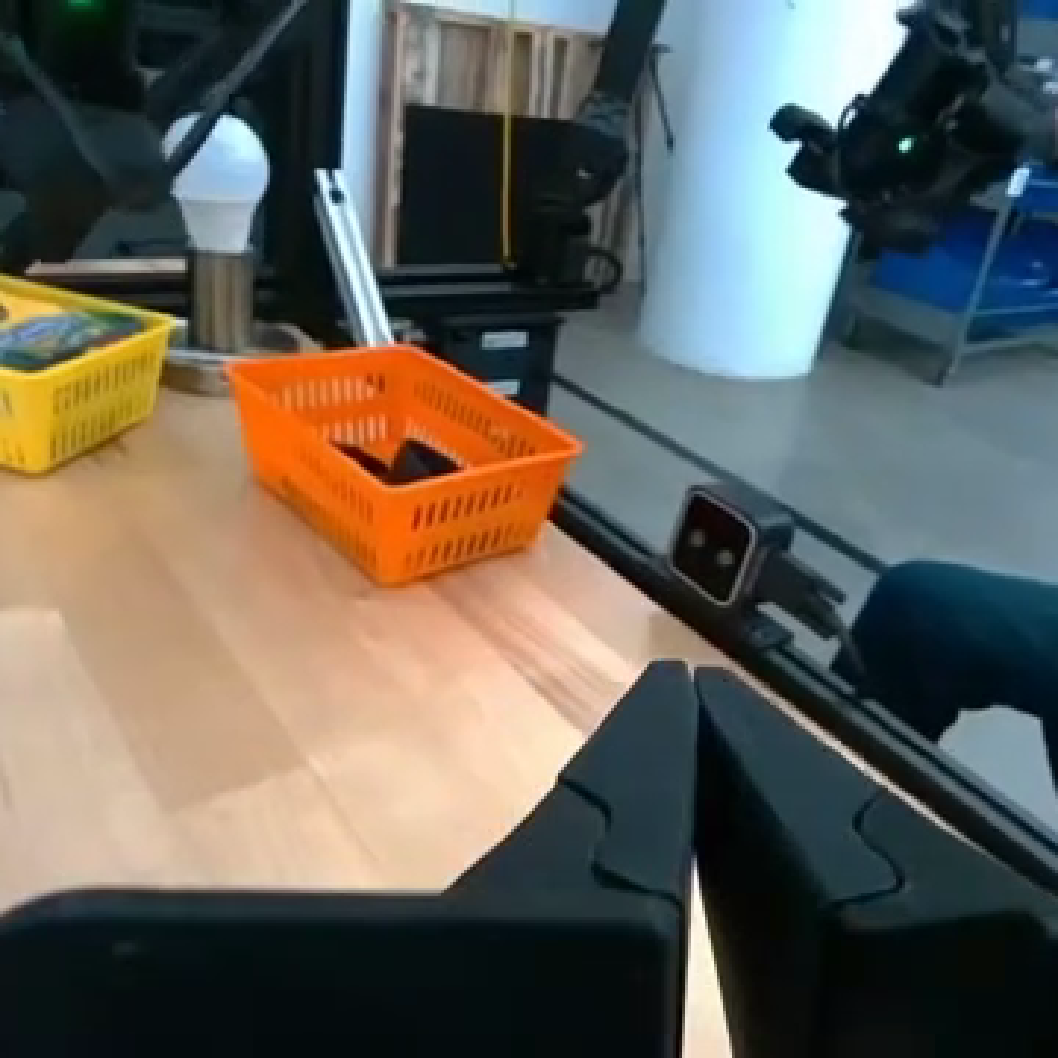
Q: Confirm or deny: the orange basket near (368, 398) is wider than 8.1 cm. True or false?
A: True.
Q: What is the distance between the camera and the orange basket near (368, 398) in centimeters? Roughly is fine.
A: About 53 cm.
